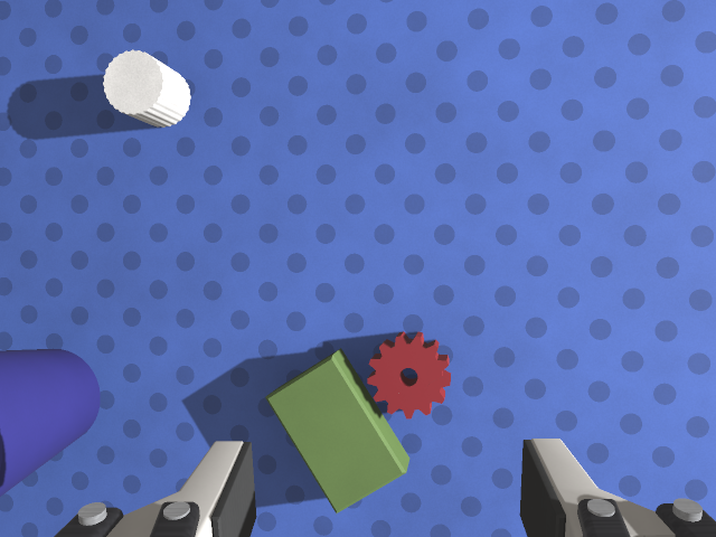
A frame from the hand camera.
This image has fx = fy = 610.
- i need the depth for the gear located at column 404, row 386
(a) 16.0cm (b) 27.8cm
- b
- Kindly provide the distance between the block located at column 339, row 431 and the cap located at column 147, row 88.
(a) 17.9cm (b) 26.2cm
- a
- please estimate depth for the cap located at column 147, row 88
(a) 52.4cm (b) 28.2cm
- b
